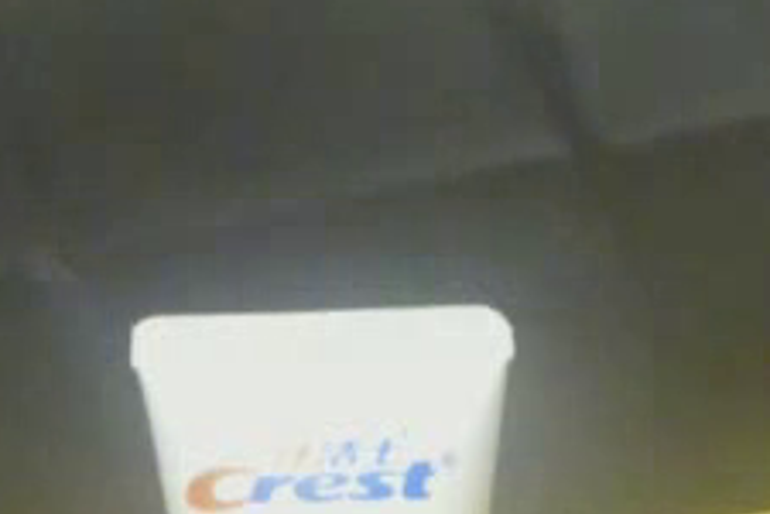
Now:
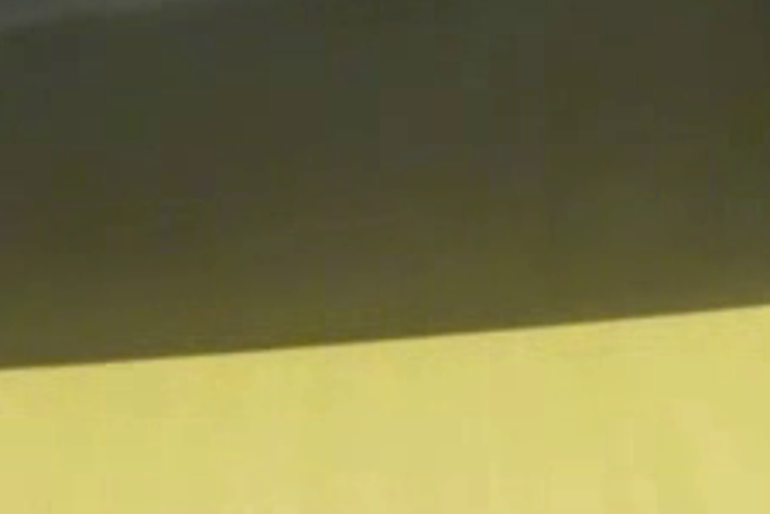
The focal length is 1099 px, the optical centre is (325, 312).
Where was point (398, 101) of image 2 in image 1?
out of view
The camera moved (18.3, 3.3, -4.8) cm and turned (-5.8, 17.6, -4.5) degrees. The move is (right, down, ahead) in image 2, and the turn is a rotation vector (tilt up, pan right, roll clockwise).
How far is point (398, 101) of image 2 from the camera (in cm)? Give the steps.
In image 1: out of view, so can't triangulate
Estimated depth ~ 53.3 cm
